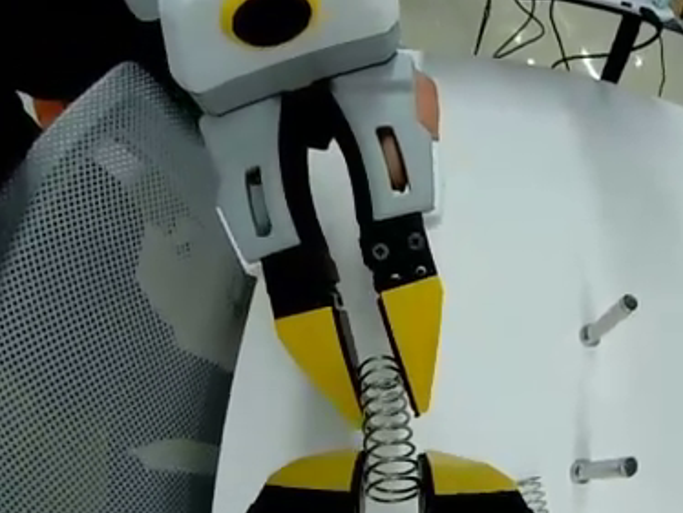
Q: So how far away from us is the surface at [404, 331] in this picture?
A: Close to 12.5 cm.
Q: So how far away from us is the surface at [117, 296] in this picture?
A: Close to 20.7 cm.
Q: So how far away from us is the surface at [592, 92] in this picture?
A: Close to 38.7 cm.
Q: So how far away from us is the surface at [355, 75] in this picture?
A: Close to 12.6 cm.
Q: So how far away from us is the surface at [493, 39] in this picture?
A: Close to 188.7 cm.
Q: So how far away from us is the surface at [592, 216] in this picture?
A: Close to 28.6 cm.
